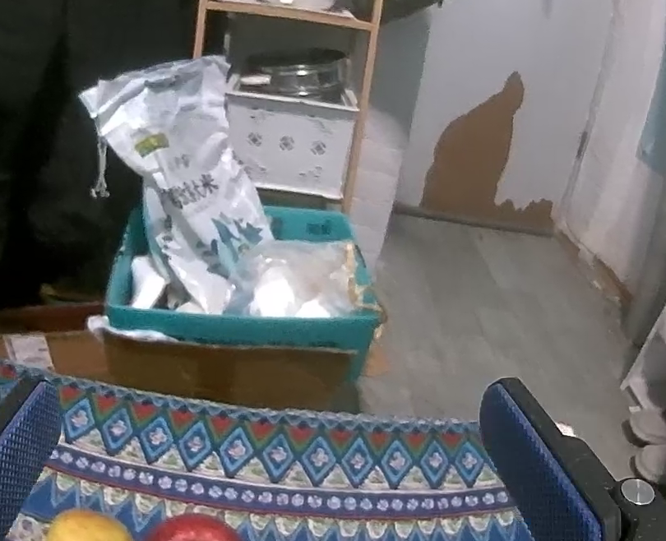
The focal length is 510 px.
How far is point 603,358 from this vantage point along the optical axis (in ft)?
4.25

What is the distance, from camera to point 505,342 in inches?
51.23

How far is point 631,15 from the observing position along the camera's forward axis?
139.9 cm

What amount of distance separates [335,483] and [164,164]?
43.0cm

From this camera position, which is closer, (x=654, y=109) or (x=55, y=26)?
(x=55, y=26)

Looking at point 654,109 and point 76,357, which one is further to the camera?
point 654,109

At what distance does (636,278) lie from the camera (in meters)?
1.53

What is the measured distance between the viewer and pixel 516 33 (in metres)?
1.50

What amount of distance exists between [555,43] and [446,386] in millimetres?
1226

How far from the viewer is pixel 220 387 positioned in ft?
2.21

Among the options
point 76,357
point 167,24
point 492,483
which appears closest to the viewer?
point 492,483

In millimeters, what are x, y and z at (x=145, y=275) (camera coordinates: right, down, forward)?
(-266, 9, 689)

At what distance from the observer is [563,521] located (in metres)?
0.07

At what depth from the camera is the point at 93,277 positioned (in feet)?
3.13

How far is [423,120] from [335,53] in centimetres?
78.9

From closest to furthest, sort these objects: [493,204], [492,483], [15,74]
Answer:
[492,483], [15,74], [493,204]

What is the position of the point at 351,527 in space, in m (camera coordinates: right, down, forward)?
(0.021, 0.218, 0.393)

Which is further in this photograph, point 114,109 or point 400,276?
point 400,276

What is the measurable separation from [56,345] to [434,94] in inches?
54.21

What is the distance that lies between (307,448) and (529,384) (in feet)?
2.95

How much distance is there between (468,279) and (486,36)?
797 mm

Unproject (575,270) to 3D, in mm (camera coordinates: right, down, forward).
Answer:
(888, 9, 1708)

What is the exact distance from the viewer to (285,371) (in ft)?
2.21
